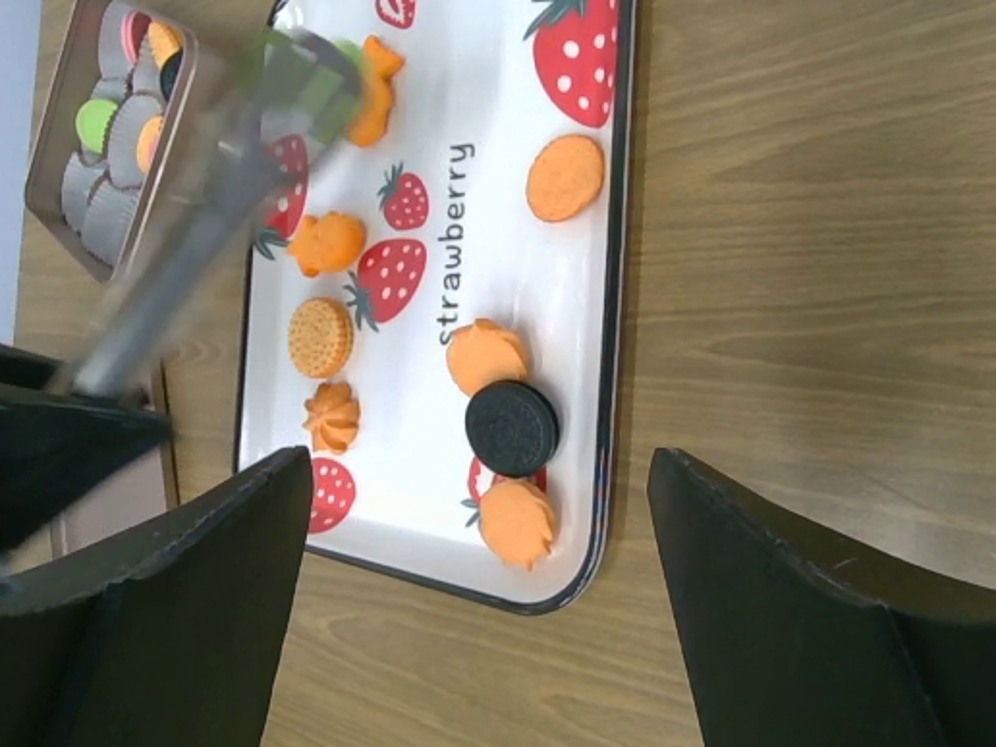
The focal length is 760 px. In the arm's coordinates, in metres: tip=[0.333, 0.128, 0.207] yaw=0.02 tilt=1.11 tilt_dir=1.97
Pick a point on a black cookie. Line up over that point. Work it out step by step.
Black cookie: at (508, 417)
Where the gripper would land: (771, 424)
Error right in the picture ≈ -0.112 m
Error up in the picture ≈ 0.004 m
Picture right, in the arm's axes = (cos(yaw), sin(yaw)) = (cos(0.02), sin(0.02)) = (1.000, 0.020)
Picture up, in the arm's axes = (-sin(yaw), cos(yaw)) = (-0.020, 1.000)
Move = error right × picture right + error up × picture up = -0.112 × (1.000, 0.020) + 0.004 × (-0.020, 1.000) = (-0.112, 0.002) m
New position = tip + move = (0.333, 0.128) + (-0.112, 0.002) = (0.221, 0.130) m
Distance to move = √((-0.112)² + 0.002²) = 0.112 m
Lined up to begin with (within 0.02 m)? 0.112 ≥ 0.02, so no
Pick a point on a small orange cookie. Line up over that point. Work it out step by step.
Small orange cookie: at (321, 327)
Where the gripper would land: (771, 424)
Error right in the picture ≈ -0.250 m
Error up in the picture ≈ 0.059 m
Picture right, in the arm's axes = (cos(yaw), sin(yaw)) = (cos(0.02), sin(0.02)) = (1.000, 0.020)
Picture up, in the arm's axes = (-sin(yaw), cos(yaw)) = (-0.020, 1.000)
Move = error right × picture right + error up × picture up = -0.250 × (1.000, 0.020) + 0.059 × (-0.020, 1.000) = (-0.251, 0.054) m
New position = tip + move = (0.333, 0.128) + (-0.251, 0.054) = (0.082, 0.182) m
Distance to move = √((-0.251)² + 0.054²) = 0.257 m
Lined up to begin with (within 0.02 m)? 0.257 ≥ 0.02, so no
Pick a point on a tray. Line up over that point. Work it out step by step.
Tray: at (475, 114)
Where the gripper would land: (771, 424)
Error right in the picture ≈ -0.143 m
Error up in the picture ≈ 0.163 m
Picture right, in the arm's axes = (cos(yaw), sin(yaw)) = (cos(0.02), sin(0.02)) = (1.000, 0.020)
Picture up, in the arm's axes = (-sin(yaw), cos(yaw)) = (-0.020, 1.000)
Move = error right × picture right + error up × picture up = -0.143 × (1.000, 0.020) + 0.163 × (-0.020, 1.000) = (-0.146, 0.160) m
New position = tip + move = (0.333, 0.128) + (-0.146, 0.160) = (0.187, 0.288) m
Distance to move = √((-0.146)² + 0.160²) = 0.217 m
Lined up to begin with (within 0.02 m)? 0.217 ≥ 0.02, so no
